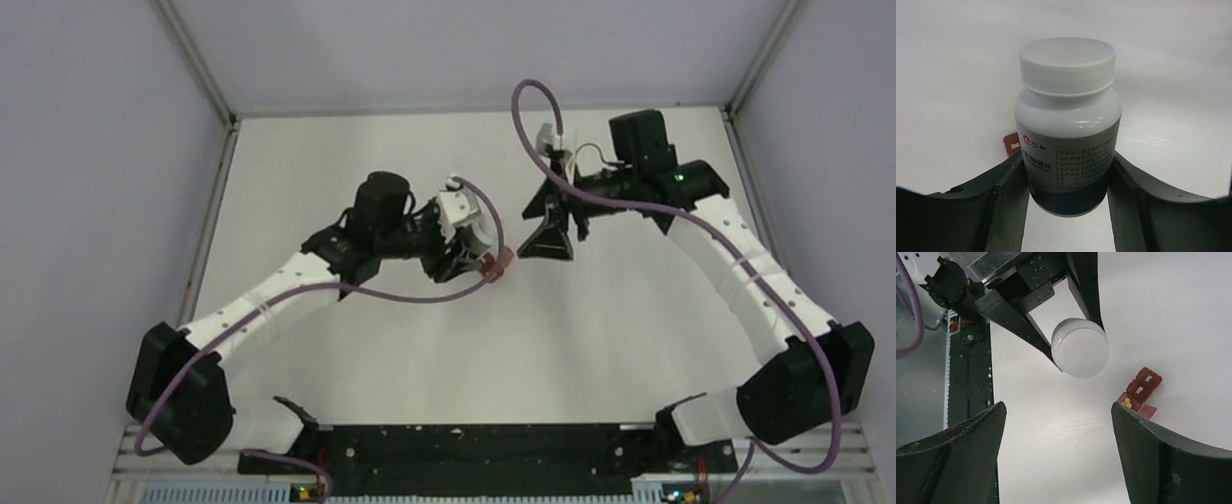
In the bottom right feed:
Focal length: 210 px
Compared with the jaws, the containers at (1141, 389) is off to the right.
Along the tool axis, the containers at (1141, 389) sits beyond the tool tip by 14 cm.
